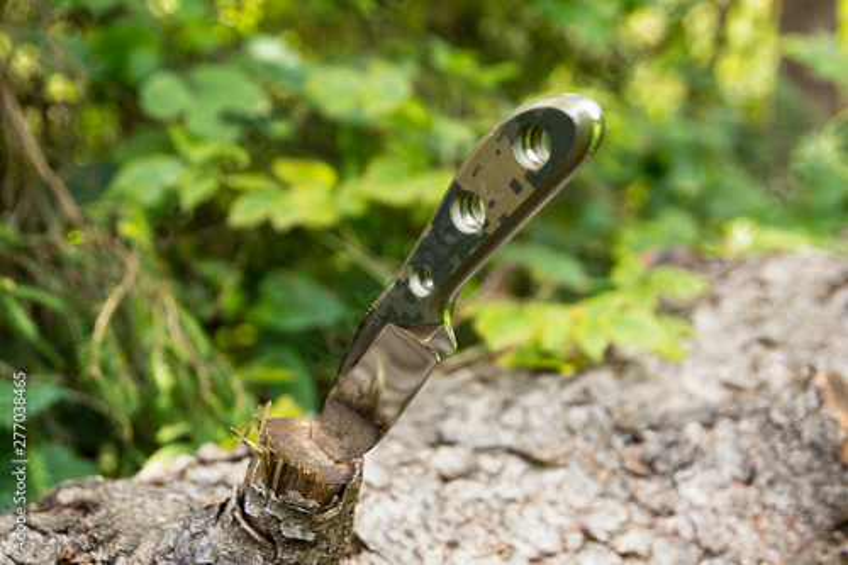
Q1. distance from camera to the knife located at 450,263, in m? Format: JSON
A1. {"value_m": 0.310}

